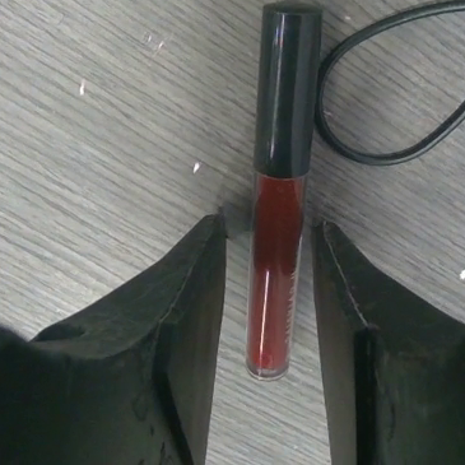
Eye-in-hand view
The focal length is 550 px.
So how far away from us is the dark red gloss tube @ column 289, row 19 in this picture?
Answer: 11.5 centimeters
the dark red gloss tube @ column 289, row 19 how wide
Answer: 1.2 centimeters
